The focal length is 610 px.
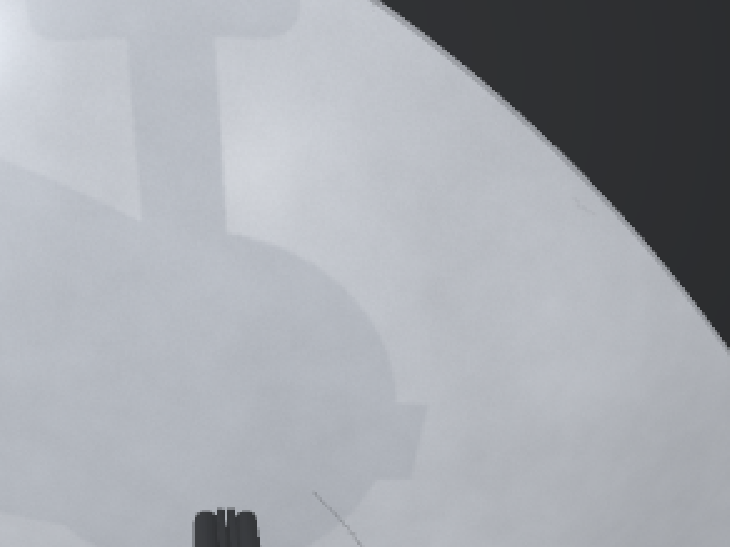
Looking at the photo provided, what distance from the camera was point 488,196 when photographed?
15.4 cm

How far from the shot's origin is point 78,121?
12.6 centimetres

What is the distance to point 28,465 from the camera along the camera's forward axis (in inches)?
5.82

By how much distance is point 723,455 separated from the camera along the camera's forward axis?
0.21m

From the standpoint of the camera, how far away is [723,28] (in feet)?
3.76

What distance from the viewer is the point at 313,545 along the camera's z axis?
17.8 centimetres

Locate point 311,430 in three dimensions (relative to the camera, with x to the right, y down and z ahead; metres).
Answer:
(-0.014, 0.044, 0.164)

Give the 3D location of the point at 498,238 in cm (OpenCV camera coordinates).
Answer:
(3.5, -1.0, 15.8)

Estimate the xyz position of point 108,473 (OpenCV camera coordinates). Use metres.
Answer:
(-0.072, 0.057, 0.154)

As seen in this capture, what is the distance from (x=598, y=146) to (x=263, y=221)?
1160 millimetres

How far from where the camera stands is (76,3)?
11.8 cm

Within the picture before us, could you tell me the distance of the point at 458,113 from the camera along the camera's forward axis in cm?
14.6

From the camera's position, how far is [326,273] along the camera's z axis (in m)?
0.15
